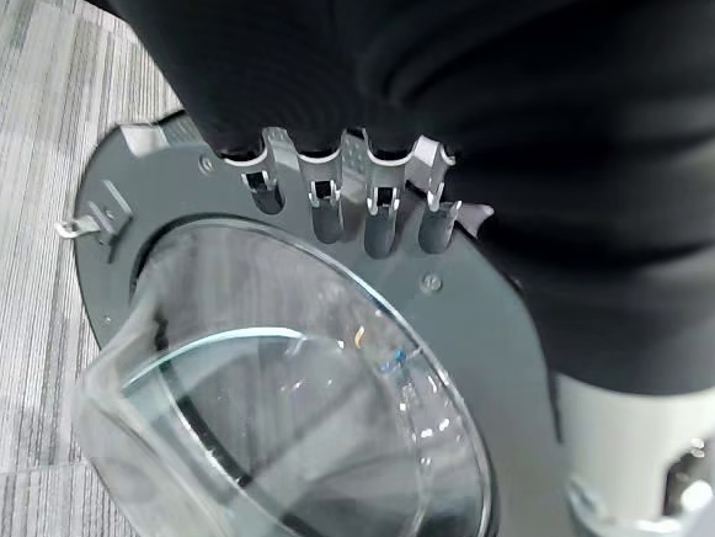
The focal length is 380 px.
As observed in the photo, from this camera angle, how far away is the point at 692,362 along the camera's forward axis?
0.07 m

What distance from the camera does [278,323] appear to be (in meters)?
0.20

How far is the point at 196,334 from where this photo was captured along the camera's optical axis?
218 millimetres

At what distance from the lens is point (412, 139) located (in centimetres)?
9.2

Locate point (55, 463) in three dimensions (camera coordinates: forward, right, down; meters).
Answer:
(0.489, -0.385, 0.250)

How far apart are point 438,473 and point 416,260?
3.99 inches

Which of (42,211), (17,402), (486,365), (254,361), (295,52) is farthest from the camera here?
(42,211)

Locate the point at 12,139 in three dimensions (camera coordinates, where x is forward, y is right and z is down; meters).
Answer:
(0.605, -0.529, -0.197)

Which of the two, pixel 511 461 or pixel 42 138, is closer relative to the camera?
pixel 511 461

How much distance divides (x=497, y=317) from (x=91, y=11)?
1.03m

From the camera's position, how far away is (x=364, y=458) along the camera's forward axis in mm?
193

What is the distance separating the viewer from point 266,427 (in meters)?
0.22

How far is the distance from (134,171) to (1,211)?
0.53m

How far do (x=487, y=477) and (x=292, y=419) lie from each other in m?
0.11

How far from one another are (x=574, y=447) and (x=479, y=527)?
109 mm

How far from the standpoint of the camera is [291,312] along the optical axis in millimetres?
189

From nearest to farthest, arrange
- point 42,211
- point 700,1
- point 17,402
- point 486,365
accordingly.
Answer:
point 700,1 → point 486,365 → point 17,402 → point 42,211

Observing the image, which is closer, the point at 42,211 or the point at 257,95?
the point at 257,95

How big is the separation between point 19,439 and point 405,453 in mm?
547

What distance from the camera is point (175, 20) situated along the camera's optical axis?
63mm

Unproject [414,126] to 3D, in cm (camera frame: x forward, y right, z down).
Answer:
(7.7, 1.1, -2.8)

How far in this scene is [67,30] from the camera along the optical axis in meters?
0.74

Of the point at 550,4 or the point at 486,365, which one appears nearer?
the point at 550,4
